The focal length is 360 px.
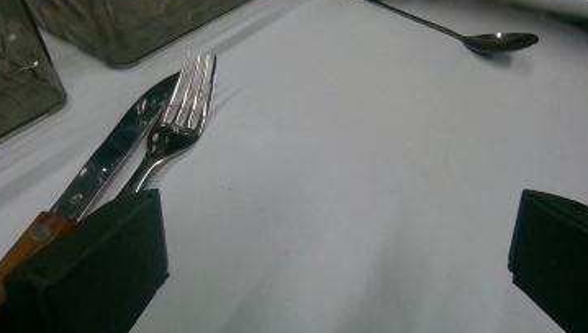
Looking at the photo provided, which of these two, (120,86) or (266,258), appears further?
(120,86)

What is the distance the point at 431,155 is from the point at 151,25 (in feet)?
0.576

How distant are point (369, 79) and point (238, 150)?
0.107m

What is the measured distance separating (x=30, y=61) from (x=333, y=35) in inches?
7.33

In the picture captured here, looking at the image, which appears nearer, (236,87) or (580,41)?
(236,87)

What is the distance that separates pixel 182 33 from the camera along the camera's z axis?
0.234m

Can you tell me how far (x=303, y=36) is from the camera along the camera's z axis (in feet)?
0.849

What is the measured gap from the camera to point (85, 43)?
0.207 metres

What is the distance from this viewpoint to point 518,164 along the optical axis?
19.6 centimetres

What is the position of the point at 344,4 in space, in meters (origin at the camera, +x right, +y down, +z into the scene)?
(0.043, -0.137, 0.302)

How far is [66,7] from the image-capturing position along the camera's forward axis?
19.5 centimetres

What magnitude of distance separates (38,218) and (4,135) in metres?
0.059

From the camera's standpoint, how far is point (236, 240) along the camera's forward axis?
0.481 feet

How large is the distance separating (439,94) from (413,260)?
0.129m

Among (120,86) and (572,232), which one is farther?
(120,86)

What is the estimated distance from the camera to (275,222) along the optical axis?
0.154 metres

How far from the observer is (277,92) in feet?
0.699

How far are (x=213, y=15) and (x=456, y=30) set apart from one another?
19.8 centimetres

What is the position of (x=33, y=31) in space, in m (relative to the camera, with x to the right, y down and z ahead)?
(-0.112, -0.058, 0.157)

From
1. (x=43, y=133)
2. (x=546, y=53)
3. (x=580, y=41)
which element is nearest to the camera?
(x=43, y=133)

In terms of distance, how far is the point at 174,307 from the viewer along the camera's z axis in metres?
0.126

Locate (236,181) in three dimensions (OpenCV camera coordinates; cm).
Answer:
(-2.6, 0.7, 16.6)

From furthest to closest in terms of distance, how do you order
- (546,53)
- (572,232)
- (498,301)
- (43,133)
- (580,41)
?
(580,41) > (546,53) > (43,133) > (498,301) > (572,232)
